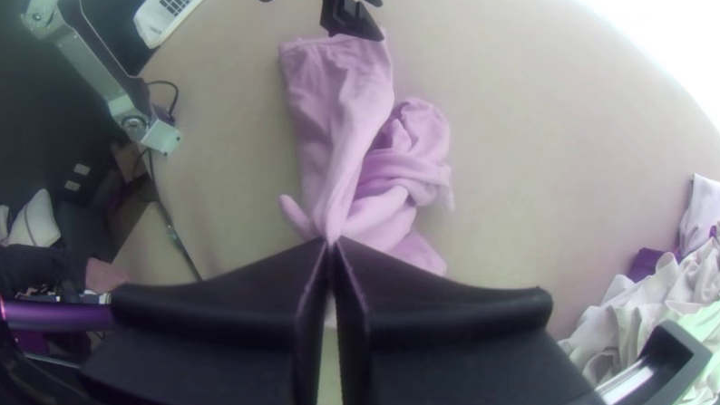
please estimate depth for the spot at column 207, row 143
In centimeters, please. 46.9
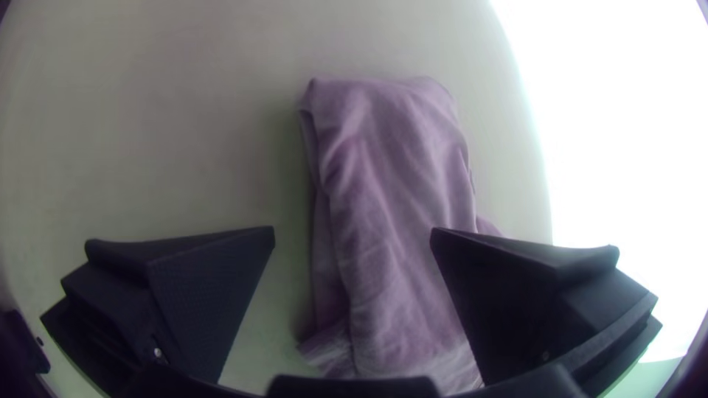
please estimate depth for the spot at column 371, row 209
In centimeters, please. 10.6
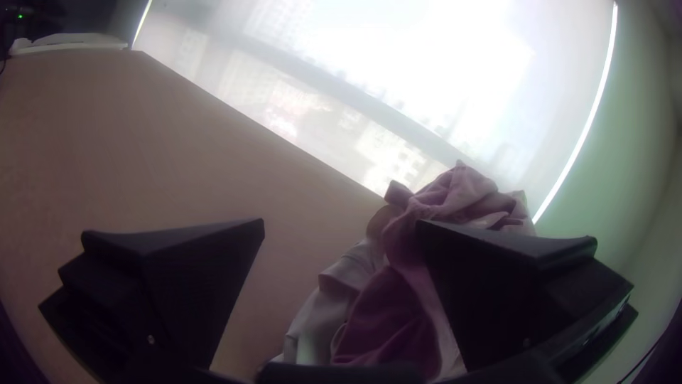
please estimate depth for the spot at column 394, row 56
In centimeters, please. 61.3
